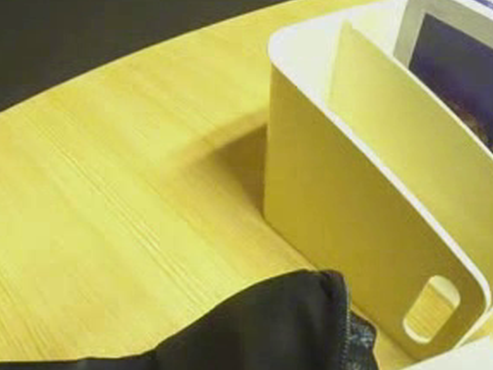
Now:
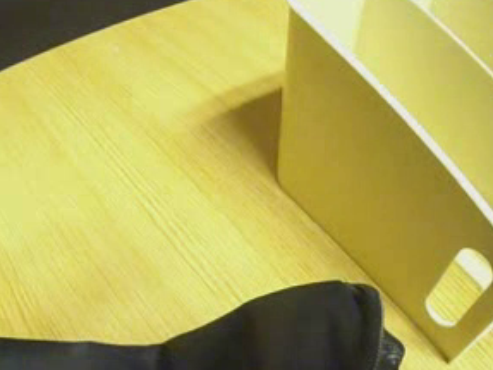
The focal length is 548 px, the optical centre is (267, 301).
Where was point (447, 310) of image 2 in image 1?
[422, 328]
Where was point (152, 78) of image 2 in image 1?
[140, 120]
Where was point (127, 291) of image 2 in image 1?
[135, 324]
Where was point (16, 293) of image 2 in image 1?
[31, 329]
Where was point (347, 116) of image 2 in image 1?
[326, 162]
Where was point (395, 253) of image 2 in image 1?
[374, 281]
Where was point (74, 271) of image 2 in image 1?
[84, 307]
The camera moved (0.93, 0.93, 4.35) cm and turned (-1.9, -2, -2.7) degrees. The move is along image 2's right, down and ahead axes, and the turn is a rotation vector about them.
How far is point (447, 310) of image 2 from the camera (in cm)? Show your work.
In image 1: (422, 328)
Lens distortion: too large to triangulate
Depth by eye ≈ 35.8 cm
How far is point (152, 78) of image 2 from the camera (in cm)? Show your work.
In image 1: (140, 120)
Lens distortion: too large to triangulate
Depth by eye ≈ 48.6 cm
